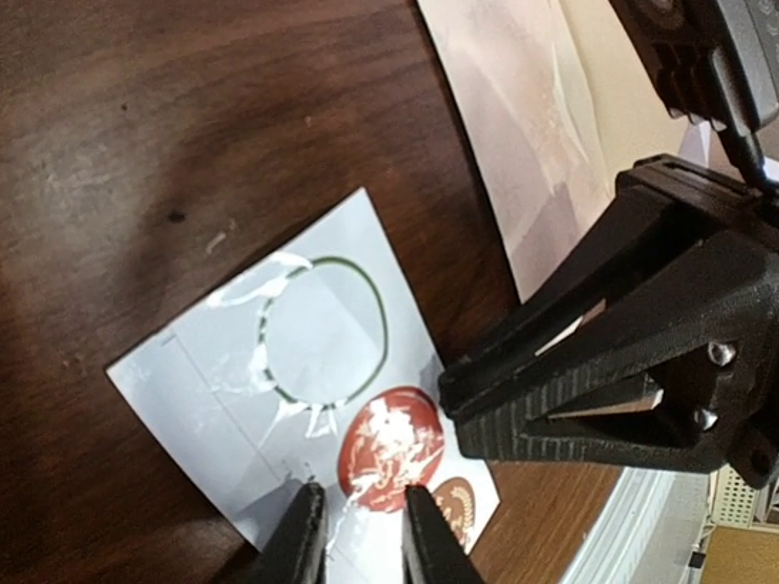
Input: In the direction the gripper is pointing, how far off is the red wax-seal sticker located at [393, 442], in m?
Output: 0.020
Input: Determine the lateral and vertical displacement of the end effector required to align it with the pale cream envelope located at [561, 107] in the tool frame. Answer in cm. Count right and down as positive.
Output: (8.1, -6.9)
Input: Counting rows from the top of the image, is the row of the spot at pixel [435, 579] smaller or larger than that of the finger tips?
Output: larger
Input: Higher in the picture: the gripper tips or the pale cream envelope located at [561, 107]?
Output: the pale cream envelope located at [561, 107]
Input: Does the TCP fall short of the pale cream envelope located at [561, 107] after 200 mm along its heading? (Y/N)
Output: N
